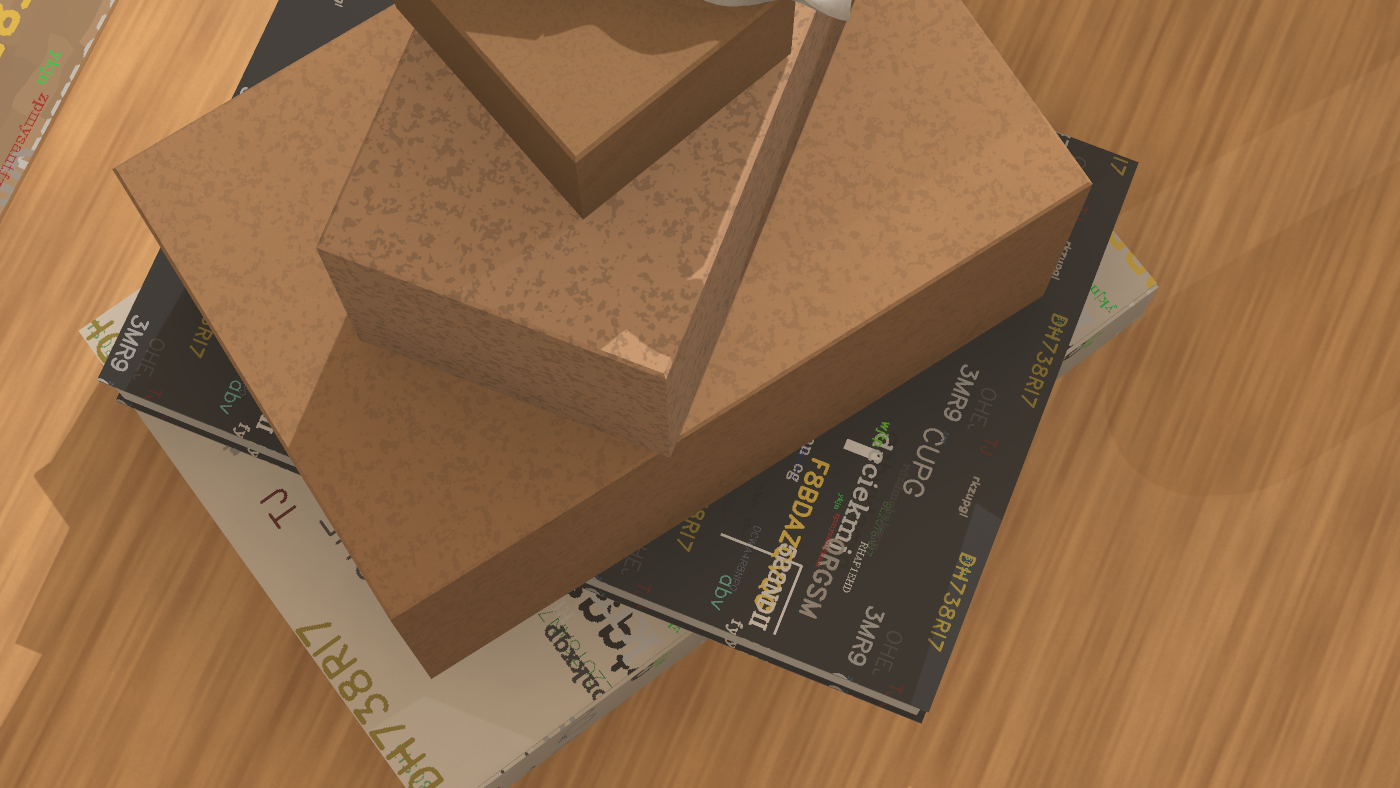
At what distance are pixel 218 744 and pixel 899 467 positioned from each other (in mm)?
203

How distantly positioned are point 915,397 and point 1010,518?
2.58 inches

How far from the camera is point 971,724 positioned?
0.711 metres

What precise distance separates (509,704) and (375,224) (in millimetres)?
199

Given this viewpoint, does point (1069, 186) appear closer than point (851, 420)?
Yes

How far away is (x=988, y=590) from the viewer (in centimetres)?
72.1

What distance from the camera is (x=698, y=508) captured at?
2.186 feet

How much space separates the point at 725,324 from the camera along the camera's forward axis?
58.9 cm

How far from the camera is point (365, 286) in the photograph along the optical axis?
53.6 cm

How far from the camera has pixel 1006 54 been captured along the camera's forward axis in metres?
0.761

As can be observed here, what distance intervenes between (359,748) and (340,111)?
0.643 feet

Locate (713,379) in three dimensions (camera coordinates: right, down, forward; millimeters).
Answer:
(3, -3, 585)

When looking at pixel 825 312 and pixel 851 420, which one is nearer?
pixel 825 312

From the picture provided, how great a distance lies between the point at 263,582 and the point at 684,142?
0.224 m

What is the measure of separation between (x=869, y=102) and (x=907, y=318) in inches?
2.03

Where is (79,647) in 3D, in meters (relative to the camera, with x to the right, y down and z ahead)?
(-0.172, 0.070, 0.717)

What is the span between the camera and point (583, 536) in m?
0.614

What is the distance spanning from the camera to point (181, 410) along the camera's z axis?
67.8cm

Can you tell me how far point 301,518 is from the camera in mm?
694

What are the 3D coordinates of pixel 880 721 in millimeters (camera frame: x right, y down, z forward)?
(50, 90, 711)
